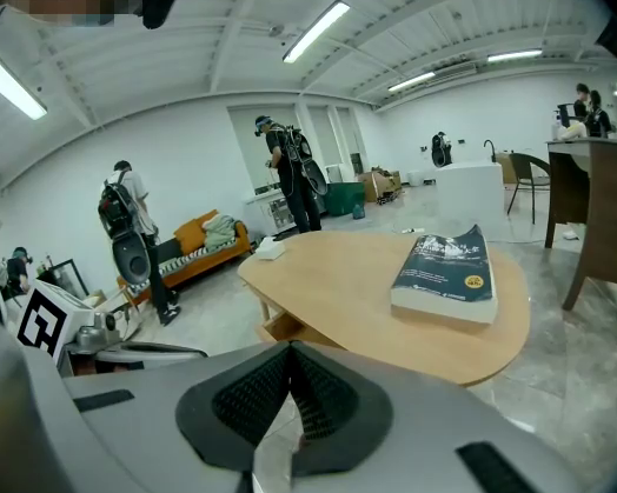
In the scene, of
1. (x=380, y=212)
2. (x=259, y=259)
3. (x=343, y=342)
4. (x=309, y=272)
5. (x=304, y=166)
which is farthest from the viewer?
(x=380, y=212)

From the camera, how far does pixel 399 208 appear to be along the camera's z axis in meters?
2.762

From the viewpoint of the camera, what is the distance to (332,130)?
3.887 meters

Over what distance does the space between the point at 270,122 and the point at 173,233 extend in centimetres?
195.4

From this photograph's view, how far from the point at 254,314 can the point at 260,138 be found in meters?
3.040

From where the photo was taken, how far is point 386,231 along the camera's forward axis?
197.2 centimetres

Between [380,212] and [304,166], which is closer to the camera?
[304,166]

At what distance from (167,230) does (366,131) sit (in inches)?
205.76

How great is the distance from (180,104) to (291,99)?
2093 millimetres

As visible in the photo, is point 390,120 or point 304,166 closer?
point 304,166

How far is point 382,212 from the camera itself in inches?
111.06

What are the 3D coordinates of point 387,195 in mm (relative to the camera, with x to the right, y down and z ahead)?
(1654, -1048, 3518)

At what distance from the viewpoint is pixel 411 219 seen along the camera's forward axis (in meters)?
2.122

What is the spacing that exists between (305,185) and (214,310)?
5.359 feet

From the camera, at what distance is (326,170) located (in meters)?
3.923

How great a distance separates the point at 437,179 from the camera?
171.5 centimetres

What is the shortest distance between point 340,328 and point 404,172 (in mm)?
6042

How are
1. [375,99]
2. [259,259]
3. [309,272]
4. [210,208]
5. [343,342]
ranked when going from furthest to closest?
[375,99]
[210,208]
[259,259]
[309,272]
[343,342]

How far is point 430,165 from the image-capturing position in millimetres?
4397

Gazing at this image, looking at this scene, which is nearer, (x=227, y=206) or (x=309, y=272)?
(x=309, y=272)

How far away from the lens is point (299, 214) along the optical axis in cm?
207.7

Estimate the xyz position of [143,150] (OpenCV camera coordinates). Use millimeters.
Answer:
(-2336, -1426, 1771)

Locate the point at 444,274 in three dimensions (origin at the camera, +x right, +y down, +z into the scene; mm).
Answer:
(250, 50, 286)
